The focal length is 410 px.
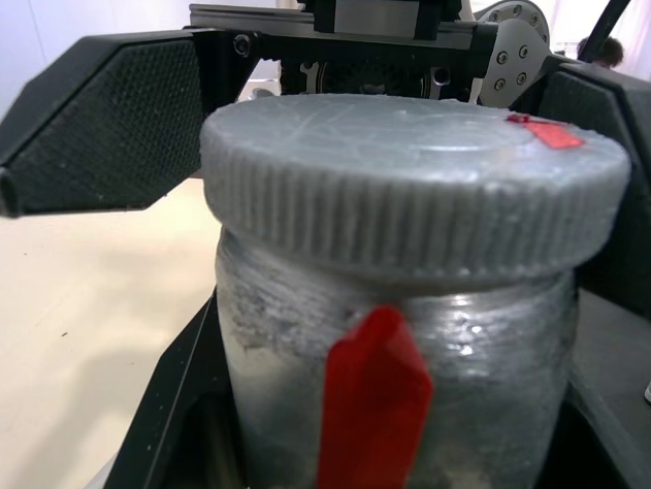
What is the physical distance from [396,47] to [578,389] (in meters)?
0.083

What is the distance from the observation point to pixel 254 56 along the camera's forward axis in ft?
0.326

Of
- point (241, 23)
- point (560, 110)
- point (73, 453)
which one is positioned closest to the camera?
point (560, 110)

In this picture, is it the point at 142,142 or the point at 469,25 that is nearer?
the point at 142,142

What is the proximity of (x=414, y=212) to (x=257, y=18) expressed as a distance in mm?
76

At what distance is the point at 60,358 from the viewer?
28.2cm

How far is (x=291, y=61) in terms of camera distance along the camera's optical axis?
0.348 ft

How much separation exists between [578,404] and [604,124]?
0.044 m

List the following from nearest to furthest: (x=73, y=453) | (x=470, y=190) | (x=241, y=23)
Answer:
(x=470, y=190)
(x=241, y=23)
(x=73, y=453)

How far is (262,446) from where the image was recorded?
60 millimetres

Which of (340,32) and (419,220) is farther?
(340,32)

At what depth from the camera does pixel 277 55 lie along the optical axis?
10.5cm

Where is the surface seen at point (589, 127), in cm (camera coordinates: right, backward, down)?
(4.3, -6.6, -1.9)

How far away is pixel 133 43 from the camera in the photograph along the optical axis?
6.4 centimetres

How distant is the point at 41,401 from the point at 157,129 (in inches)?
10.19

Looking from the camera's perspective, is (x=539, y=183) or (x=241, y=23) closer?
(x=539, y=183)

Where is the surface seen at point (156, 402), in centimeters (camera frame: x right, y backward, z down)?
(-2.5, -5.8, 2.3)

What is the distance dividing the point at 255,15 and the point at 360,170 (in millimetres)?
71

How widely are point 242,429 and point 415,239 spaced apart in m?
0.039

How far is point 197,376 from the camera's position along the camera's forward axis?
0.203 ft

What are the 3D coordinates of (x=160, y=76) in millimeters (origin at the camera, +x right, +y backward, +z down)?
(-29, -70, -29)

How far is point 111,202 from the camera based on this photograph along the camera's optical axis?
6.7 centimetres

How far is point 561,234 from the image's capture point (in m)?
0.057
